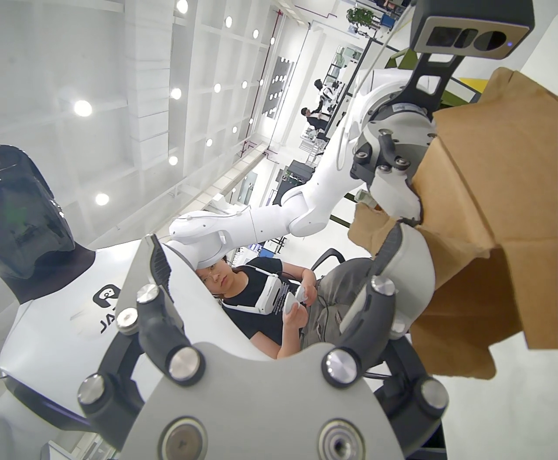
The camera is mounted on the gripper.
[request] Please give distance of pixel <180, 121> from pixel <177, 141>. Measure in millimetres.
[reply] In the real scene, pixel <180, 121> and pixel <177, 141> are separated by 485 mm, point to point.
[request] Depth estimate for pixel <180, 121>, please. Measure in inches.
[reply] In camera coordinates, pixel <180, 121> has a depth of 186.3 in.
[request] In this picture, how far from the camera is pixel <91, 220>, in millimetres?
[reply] Pixel <91, 220> lies at roughly 4034 mm from the camera.
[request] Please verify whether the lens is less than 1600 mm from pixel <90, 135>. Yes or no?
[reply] No
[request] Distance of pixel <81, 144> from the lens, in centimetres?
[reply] From the lens, pixel <81, 144> is about 343.7 cm away.
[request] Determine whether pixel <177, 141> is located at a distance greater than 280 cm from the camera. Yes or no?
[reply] Yes
